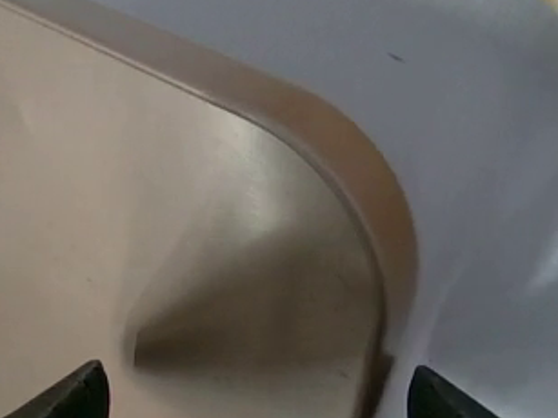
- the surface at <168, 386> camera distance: 0.152 meters
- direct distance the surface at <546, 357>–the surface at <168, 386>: 0.079 meters
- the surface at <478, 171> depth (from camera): 0.137 meters
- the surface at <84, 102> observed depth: 0.133 meters
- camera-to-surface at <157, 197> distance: 0.131 meters
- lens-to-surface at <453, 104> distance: 0.138 meters
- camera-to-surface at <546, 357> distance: 0.138 meters
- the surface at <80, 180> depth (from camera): 0.141 meters
